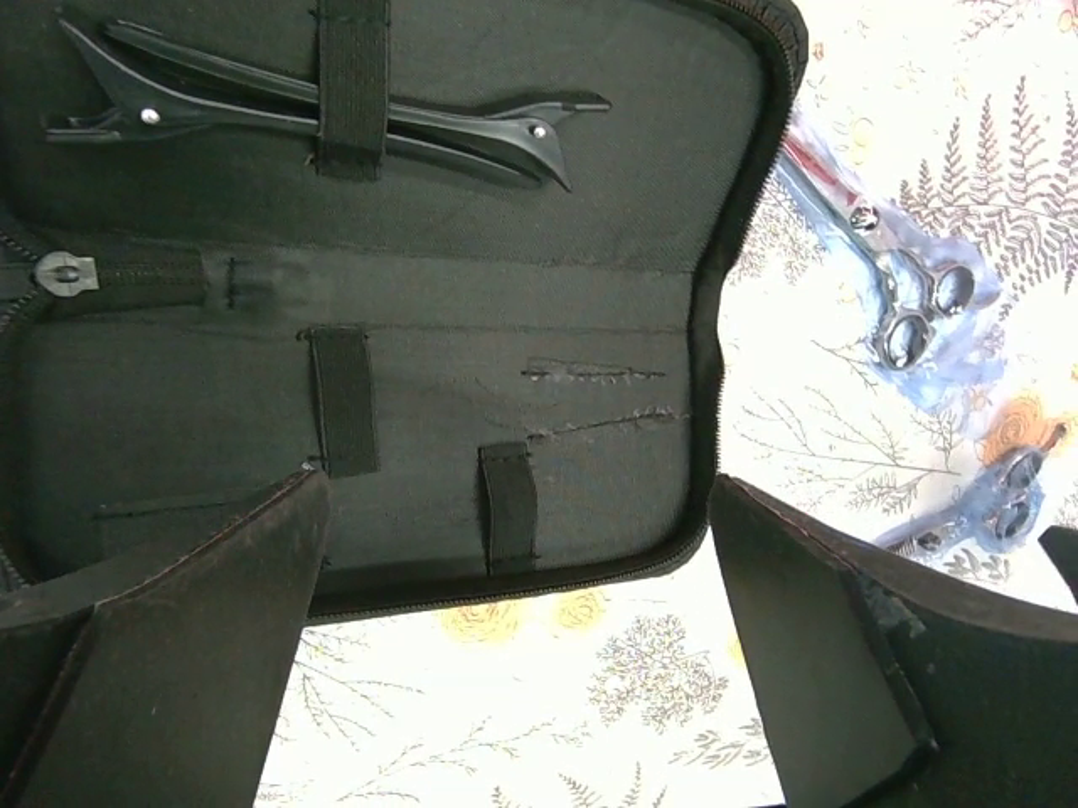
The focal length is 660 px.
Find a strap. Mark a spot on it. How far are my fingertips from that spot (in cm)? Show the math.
Where the fingertips would meet: at (519, 490), depth ≈ 14.9 cm
Strap: at (354, 26), depth ≈ 15.3 cm
Forward = object depth − fingertip depth = 15.3 − 14.9 = 0.4 cm
Right of the fingertips ≈ -3.9 cm
Down from the fingertips ≈ -10.8 cm
Total distance = √(forward² + right² + down²) = √(0.4² + (-3.9)² + (-10.8)²) = 11.5 cm
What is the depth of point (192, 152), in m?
0.157
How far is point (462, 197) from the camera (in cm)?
18.6
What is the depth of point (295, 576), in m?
0.130
